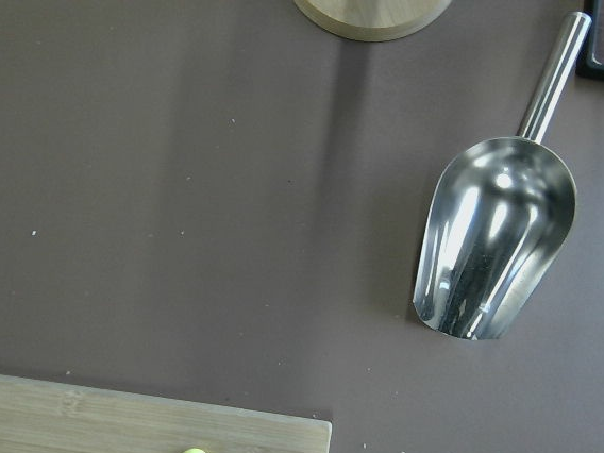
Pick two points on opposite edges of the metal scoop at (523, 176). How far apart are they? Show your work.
Real size ≈ 8.2 cm
Endpoints: (462, 152), (575, 197)
Size in the image = √((575 - 462)² + (197 - 152)²) = 122 px
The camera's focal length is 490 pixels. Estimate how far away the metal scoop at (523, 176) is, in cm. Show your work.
Distance = focal length · real size / size in the image = 490 · 8.2 / 122 = 32.9 cm
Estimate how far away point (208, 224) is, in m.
0.376
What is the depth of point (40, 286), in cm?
37.3
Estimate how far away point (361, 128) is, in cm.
38.3
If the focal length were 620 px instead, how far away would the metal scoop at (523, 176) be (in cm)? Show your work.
Distance = focal length · real size / size in the image = 620 · 8.2 / 122 = 41.7 cm
